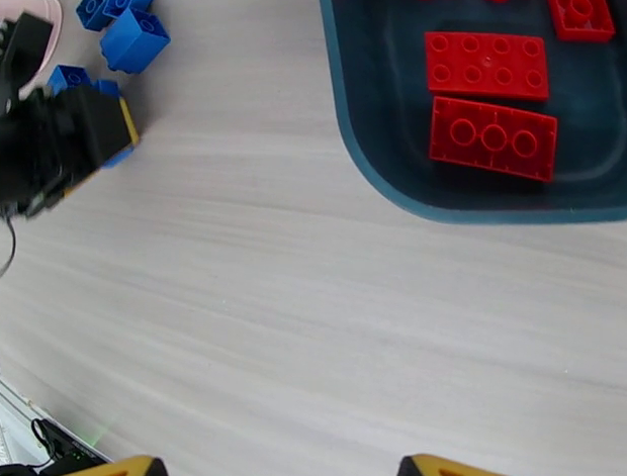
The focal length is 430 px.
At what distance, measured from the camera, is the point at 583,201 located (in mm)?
155

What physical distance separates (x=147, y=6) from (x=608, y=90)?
319mm

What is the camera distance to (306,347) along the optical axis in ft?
0.882

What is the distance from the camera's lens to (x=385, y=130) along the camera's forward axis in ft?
0.677

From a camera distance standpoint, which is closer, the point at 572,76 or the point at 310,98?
the point at 572,76

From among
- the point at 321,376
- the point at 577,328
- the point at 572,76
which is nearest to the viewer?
the point at 572,76

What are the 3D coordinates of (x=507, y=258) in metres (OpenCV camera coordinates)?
(0.105, 0.009, 0.214)

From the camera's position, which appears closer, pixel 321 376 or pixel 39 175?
pixel 39 175

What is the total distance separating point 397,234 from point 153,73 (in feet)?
0.699

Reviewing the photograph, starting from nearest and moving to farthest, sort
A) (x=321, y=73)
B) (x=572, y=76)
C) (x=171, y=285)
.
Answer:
(x=572, y=76) < (x=321, y=73) < (x=171, y=285)

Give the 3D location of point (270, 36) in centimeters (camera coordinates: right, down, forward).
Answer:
(-2.5, -12.8, 24.8)

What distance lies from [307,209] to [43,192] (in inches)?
6.38

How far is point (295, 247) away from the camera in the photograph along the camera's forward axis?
0.262 meters

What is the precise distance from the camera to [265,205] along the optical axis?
266mm

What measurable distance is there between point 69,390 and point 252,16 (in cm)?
42.0

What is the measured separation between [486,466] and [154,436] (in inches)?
11.46

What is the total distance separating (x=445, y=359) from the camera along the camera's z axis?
235 mm

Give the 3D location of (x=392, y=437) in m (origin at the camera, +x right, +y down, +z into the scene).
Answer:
(0.053, 0.128, 0.253)

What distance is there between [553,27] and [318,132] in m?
0.155

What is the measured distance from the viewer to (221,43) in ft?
0.858

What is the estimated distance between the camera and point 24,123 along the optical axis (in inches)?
8.06

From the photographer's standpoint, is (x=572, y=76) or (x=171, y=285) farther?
(x=171, y=285)

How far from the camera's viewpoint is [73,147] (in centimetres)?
22.2
